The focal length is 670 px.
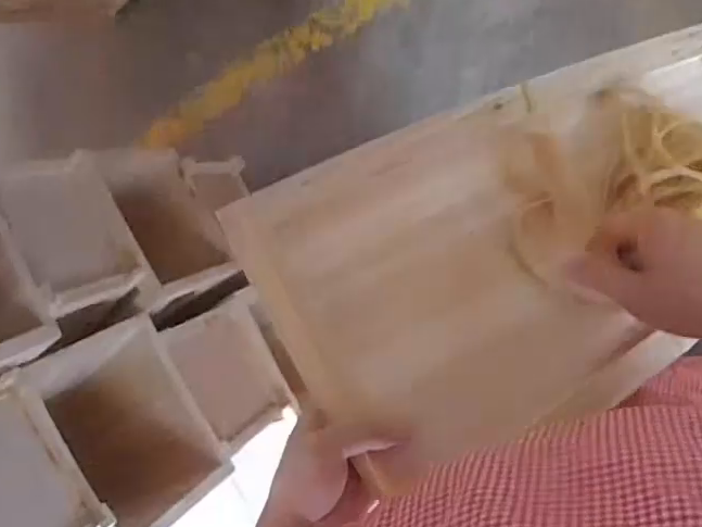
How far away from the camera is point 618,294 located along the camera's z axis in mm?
415

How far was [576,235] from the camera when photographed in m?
0.446

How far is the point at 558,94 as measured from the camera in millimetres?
460

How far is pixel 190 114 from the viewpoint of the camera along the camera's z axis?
149.6 cm

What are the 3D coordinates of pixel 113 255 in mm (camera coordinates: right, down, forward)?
(-333, -14, 885)

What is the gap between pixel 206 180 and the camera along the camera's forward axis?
1.168m

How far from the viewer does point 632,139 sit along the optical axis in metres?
0.448

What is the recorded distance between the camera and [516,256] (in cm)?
44.3

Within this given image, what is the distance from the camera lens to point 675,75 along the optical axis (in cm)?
47.2

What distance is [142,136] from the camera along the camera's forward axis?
153.9cm
